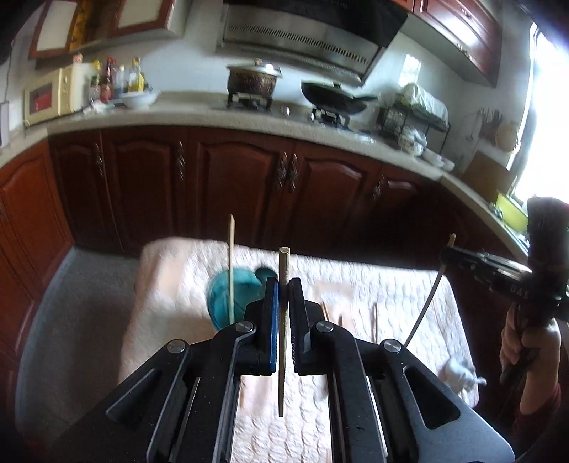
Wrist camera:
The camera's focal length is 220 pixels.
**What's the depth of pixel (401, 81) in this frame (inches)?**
39.9

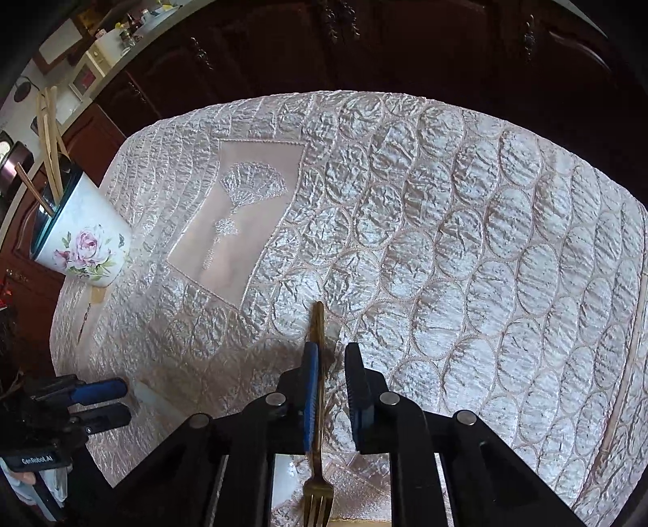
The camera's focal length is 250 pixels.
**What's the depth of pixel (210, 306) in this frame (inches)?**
6.6

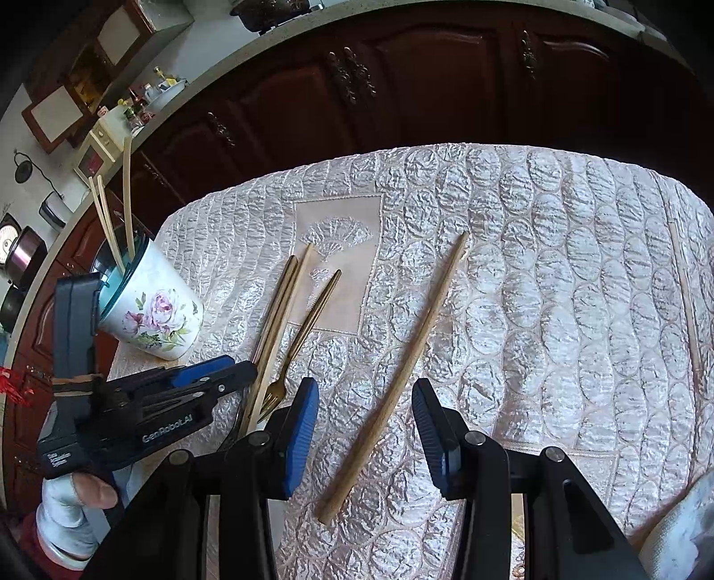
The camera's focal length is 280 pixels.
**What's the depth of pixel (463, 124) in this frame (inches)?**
20.8

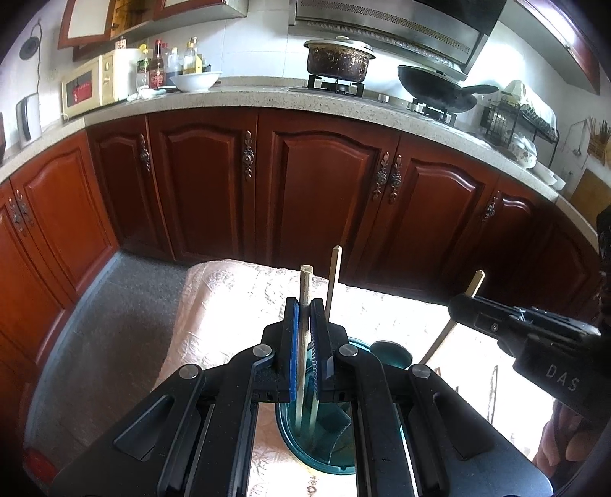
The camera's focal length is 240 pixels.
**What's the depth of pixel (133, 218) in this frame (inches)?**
33.6

